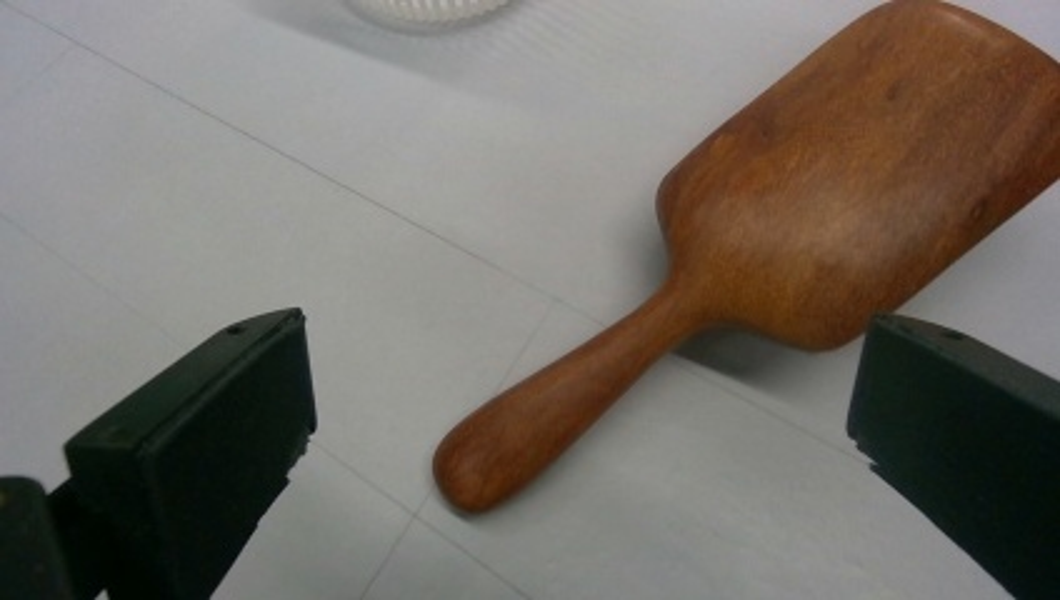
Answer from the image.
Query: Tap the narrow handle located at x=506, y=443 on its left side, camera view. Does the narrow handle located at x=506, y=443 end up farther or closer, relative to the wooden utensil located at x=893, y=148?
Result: closer
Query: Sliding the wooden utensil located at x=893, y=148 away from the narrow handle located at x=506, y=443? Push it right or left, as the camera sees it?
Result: right
